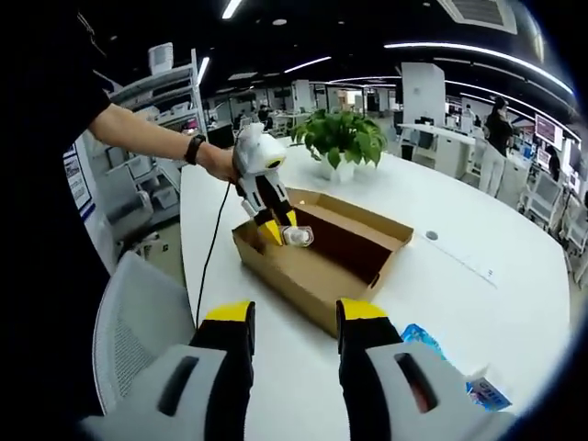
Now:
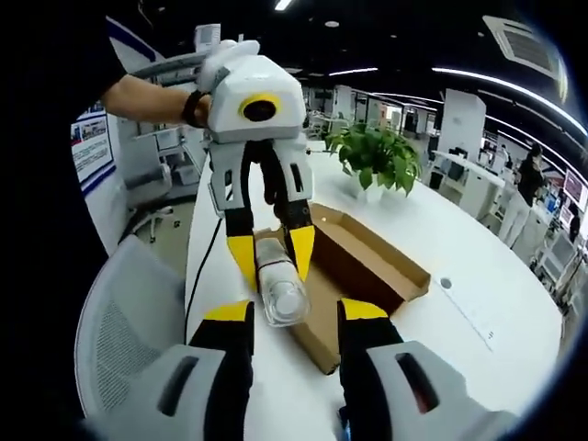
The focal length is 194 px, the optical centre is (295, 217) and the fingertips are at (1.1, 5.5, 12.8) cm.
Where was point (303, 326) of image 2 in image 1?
[305, 295]
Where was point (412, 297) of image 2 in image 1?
[399, 247]
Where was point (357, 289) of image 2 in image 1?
[348, 255]
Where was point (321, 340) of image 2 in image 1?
[325, 302]
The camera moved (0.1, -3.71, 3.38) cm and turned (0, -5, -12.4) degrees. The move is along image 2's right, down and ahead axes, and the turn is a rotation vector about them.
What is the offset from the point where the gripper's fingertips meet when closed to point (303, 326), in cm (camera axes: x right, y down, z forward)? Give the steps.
Same point in image 1: (305, 295)
Lens distortion: too large to triangulate
Estimated depth ≈ 24.8 cm
Right of the camera ≈ 1.2 cm
Down from the camera ≈ 15.8 cm
From the fingertips = (right, down, depth) − fingertips = (1.2, 15.8, 24.8) − (1.1, 5.5, 12.8) = (0.1, 10.3, 12.0) cm
Between the fingers? no
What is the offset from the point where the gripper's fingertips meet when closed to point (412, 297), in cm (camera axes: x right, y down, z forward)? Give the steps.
Same point in image 1: (399, 247)
Lens distortion: too large to triangulate
Estimated depth ≈ 27.1 cm
Right of the camera ≈ 20.5 cm
Down from the camera ≈ 13.9 cm
From the fingertips = (right, down, depth) − fingertips = (20.5, 13.9, 27.1) − (1.1, 5.5, 12.8) = (19.4, 8.4, 14.3) cm
Between the fingers? no
